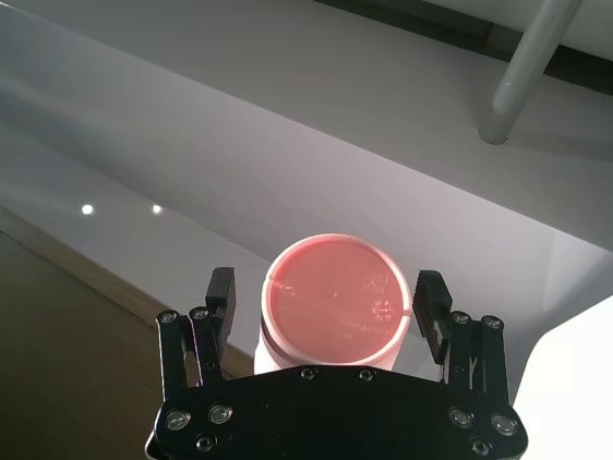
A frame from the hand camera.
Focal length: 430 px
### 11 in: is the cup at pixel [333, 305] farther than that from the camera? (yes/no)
no

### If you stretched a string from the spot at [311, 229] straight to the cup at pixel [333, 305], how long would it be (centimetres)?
79.0 cm

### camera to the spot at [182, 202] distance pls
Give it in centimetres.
114.5 cm

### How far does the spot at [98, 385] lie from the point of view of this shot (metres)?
0.941 m

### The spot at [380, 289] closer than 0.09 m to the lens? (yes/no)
no

